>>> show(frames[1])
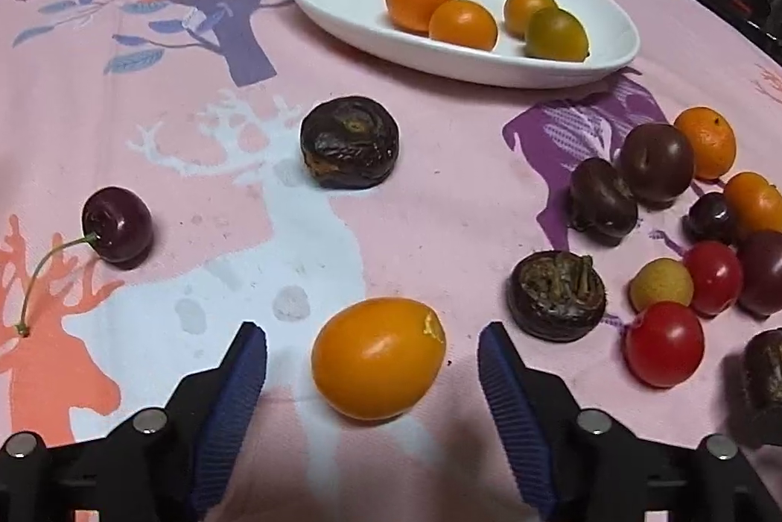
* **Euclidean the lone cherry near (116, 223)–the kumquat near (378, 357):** 10.6 cm.
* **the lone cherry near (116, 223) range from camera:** 14.9 cm.
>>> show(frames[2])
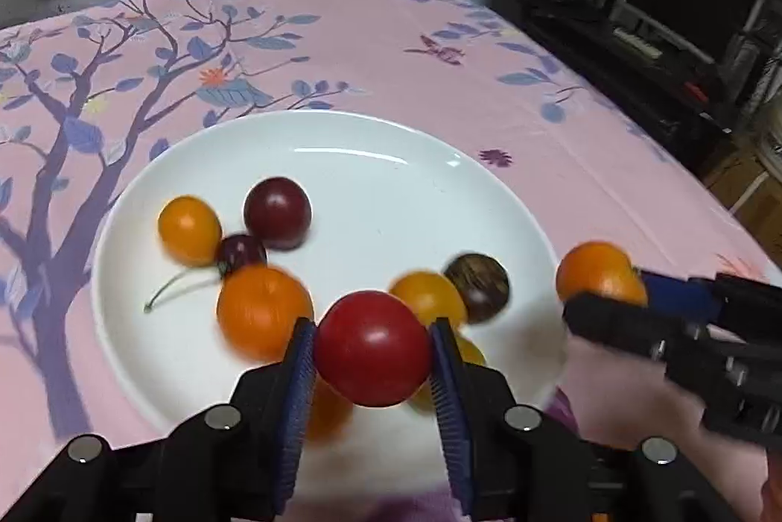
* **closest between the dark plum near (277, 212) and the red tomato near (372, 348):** The red tomato.
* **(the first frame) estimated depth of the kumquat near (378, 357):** 11.6 cm.
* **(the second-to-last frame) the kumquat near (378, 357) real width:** 3.9 cm.
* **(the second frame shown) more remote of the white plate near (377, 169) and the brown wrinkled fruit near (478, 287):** The white plate.
